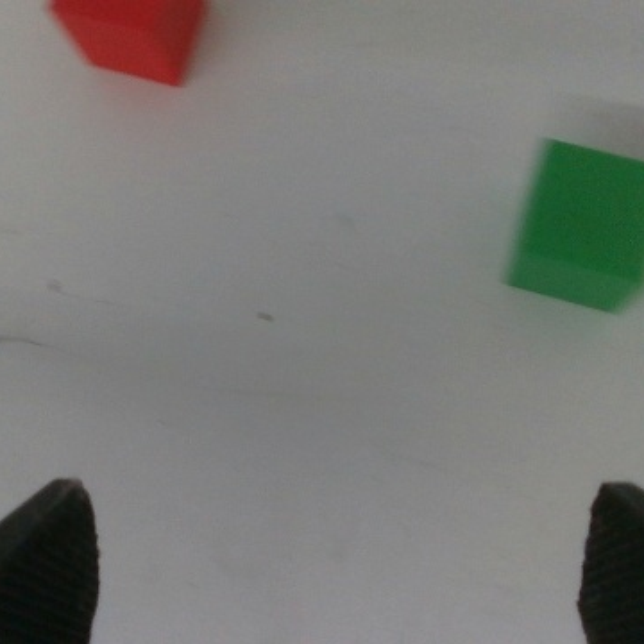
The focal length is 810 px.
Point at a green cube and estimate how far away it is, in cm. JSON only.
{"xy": [587, 226], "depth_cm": 31.1}
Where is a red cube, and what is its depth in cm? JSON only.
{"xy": [131, 36], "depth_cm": 36.7}
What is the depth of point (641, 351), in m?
0.35
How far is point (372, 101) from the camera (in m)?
0.39
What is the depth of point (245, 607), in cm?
34.4
